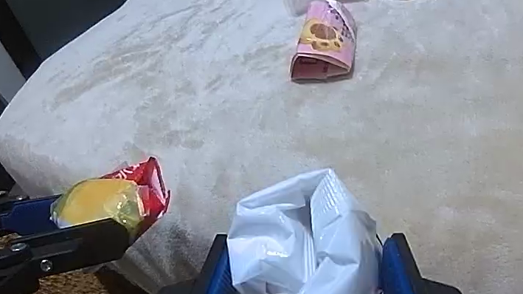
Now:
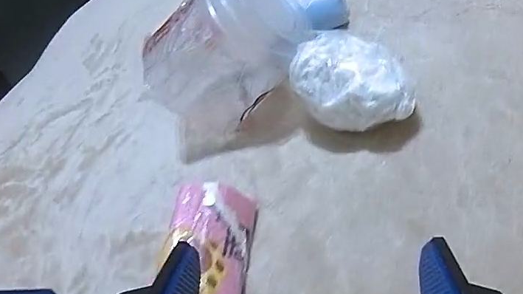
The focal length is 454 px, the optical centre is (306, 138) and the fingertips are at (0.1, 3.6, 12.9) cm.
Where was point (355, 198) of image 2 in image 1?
[420, 14]
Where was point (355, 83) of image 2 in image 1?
out of view
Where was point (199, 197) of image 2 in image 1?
[324, 7]
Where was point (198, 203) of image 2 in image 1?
[323, 10]
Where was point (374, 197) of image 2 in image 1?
[432, 13]
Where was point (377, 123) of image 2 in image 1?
out of view
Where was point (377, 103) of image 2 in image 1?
out of view
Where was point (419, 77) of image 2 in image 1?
out of view
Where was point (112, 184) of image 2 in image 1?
[236, 34]
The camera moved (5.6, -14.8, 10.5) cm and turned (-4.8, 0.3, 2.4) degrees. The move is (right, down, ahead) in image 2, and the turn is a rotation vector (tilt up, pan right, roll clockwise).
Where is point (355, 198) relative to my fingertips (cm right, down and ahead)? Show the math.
In image 1: (420, 14)
Lens distortion: small
Without the rotation = (420, 14) rotated by (4.8, -0.3, -2.4) degrees = (414, -33)
Parallax in y = -33 - 198 = -231 px
Pixels from centre = -33 - 138 = -171 px
Depth = (focal length × move down - pixels from centre × move ahead) / parallax = (454 × (-14.8) - (-171) × 10.5) / (-231) = (-6719.2 - (-1795.5)) / (-231) = -4923.7 / (-231) = 21.3 cm
Right of the camera = (x - centre x) × depth / focal length = (355 - 306) × 21.3 / 454 = 2.3 cm
Down from the camera = (y - centre y) × depth / focal length = (198 - 138) × 21.3 / 454 = 2.8 cm
Offset = (right, down, depth) - fingertips = (2.3, 2.8, 21.3) - (0.1, 3.6, 12.9) = (2.2, -0.8, 8.4) cm
Is that point where the fingertips would close? no
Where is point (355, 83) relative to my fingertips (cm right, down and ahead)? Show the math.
In image 1: out of view, so can't triangulate
Depth ≈ 20.1 cm
Right of the camera = (x - centre x) × depth / focal length = (355 - 306) × 20.1 / 454 = 2.2 cm
Down from the camera = (y - centre y) × depth / focal length = (83 - 138) × 20.1 / 454 = -2.4 cm
Offset = (right, down, depth) - fingertips = (2.2, -2.4, 20.1) - (0.1, 3.6, 12.9) = (2.1, -6.0, 7.2) cm
Is that point where the fingertips would close? no
